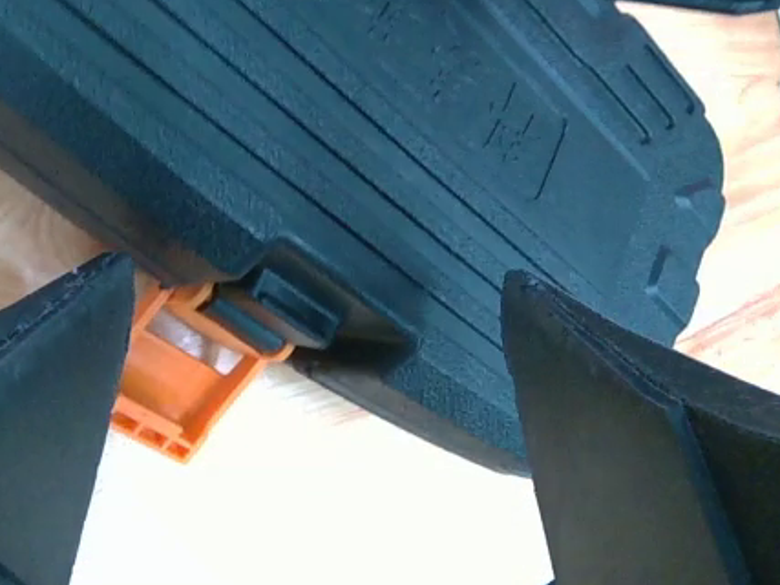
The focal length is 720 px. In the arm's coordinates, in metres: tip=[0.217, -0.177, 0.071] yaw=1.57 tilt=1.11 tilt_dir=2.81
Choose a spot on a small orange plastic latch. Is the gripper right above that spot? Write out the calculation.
Small orange plastic latch: at (187, 368)
Going straight down, the gripper lands at: (314, 279)
Gap right in the picture ≈ -0.010 m
Gap up in the picture ≈ -0.022 m
Picture right, in the arm's axes = (cos(yaw), sin(yaw)) = (cos(1.57), sin(1.57)) = (0.001, 1.000)
Picture up, in the arm's axes = (-sin(yaw), cos(yaw)) = (-1.000, 0.001)
Move = gap right · picture right + gap up · picture up = -0.010 · (0.001, 1.000) + (-0.022) · (-1.000, 0.001) = (0.022, -0.010) m
New position = tip + move = (0.217, -0.177) + (0.022, -0.010) = (0.239, -0.187) m
Distance to move = √(0.022² + (-0.010)²) = 0.024 m
Lined up (within 0.02 m)? 0.024 ≥ 0.02, so no
